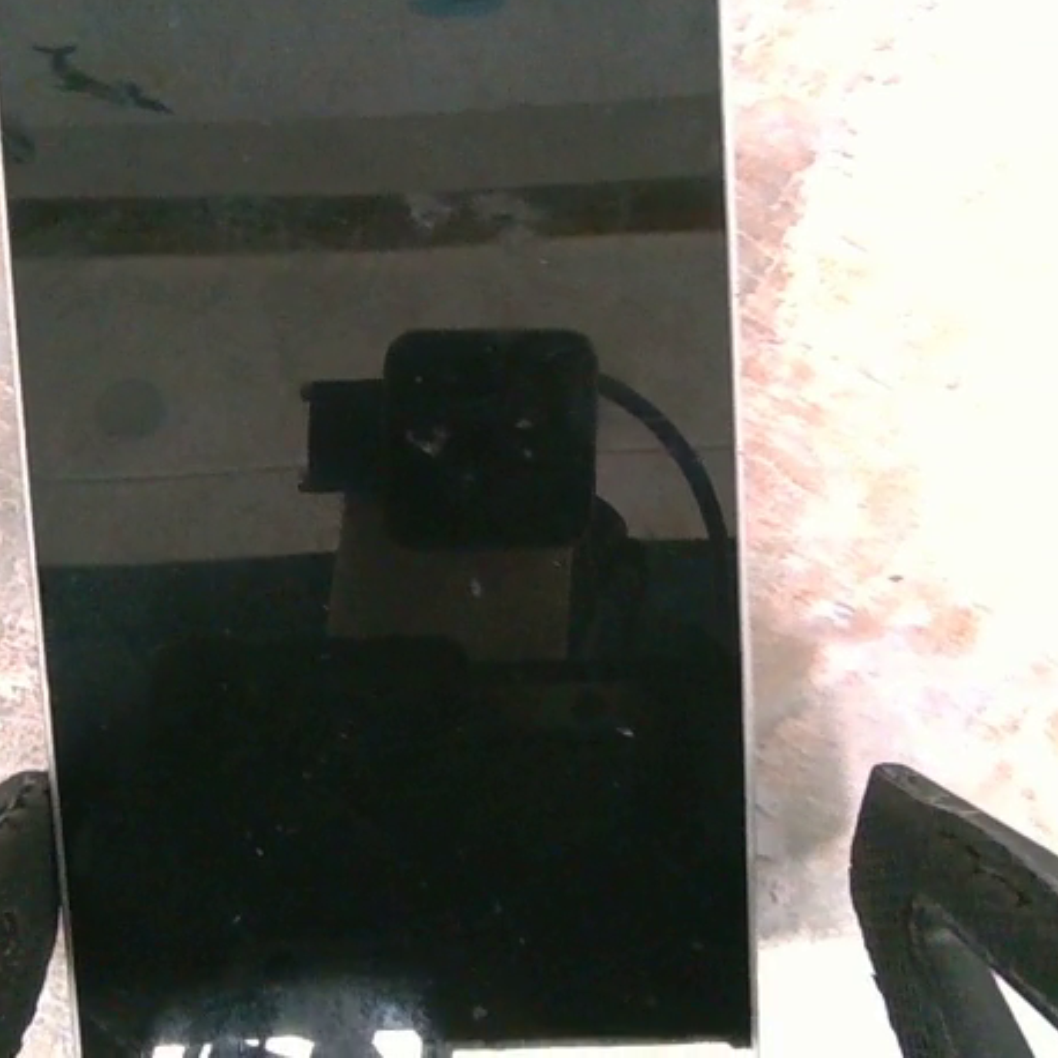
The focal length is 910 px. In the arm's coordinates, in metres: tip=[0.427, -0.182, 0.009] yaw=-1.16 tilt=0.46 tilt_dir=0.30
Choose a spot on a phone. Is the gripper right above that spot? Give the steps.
Phone: at (370, 220)
Where the gripper would land: (460, 819)
Gap right in the image ≈ -0.008 m
Gap up in the image ≈ 0.061 m
Image right, in the arm's axes = (cos(yaw), sin(yaw)) = (cos(-1.16), sin(-1.16)) = (0.399, -0.917)
Image up, in the arm's axes = (-sin(yaw), cos(yaw)) = (0.917, 0.399)
Move = gap right · image right + gap up · image up = -0.008 · (0.399, -0.917) + 0.061 · (0.917, 0.399) = (0.053, 0.032) m
Goal = tip + move = (0.427, -0.182) + (0.053, 0.032) = (0.480, -0.150) m
Distance to move = √(0.053² + 0.032²) = 0.062 m
Lined up (within 0.02 m)? 0.062 ≥ 0.02, so no
